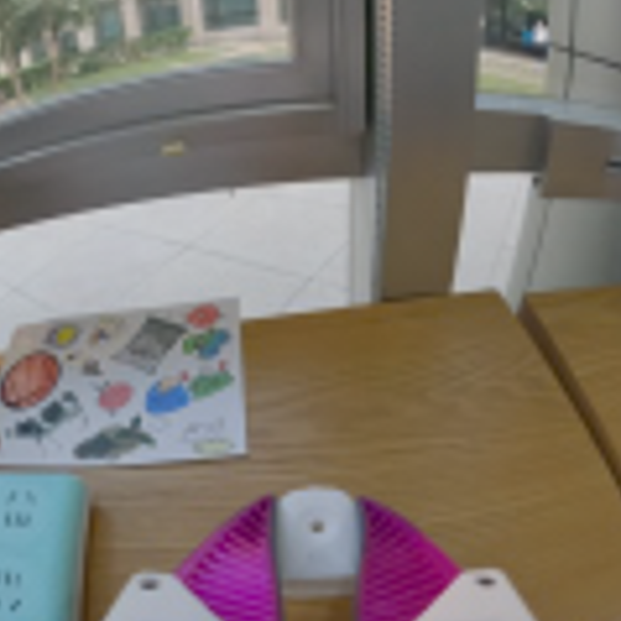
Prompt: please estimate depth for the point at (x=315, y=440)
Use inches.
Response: 10.3 inches

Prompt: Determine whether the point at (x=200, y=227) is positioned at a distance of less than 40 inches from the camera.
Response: No

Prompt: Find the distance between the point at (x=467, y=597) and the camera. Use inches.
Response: 3.3 inches

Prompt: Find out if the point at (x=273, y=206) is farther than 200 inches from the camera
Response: No

